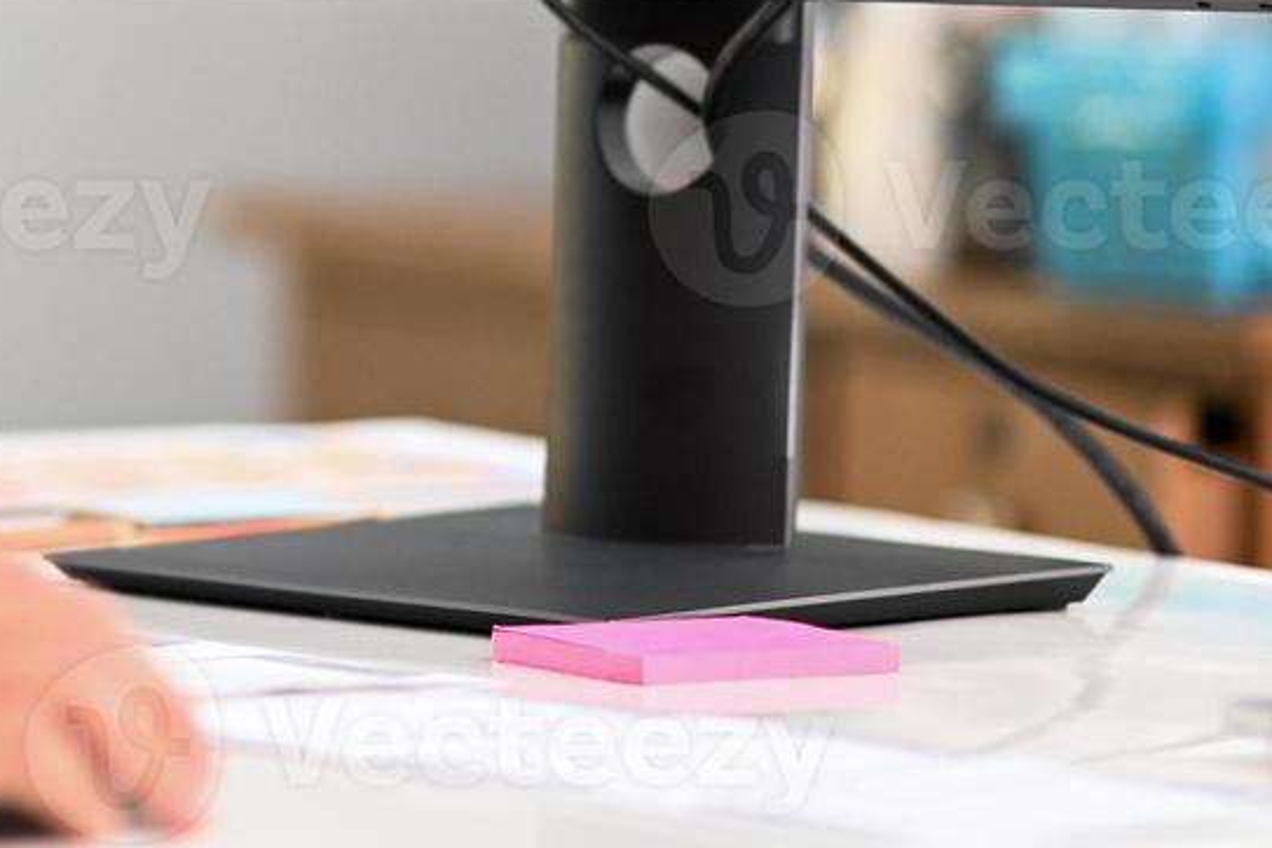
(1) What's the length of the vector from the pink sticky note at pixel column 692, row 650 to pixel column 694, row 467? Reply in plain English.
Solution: The vector from the pink sticky note at pixel column 692, row 650 to pixel column 694, row 467 has a length of 18.7 centimeters.
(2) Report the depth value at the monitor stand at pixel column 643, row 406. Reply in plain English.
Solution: Relative to the camera, the monitor stand at pixel column 643, row 406 sits at a depth of 178.6 centimeters.
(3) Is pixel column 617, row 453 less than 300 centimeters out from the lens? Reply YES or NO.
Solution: YES.
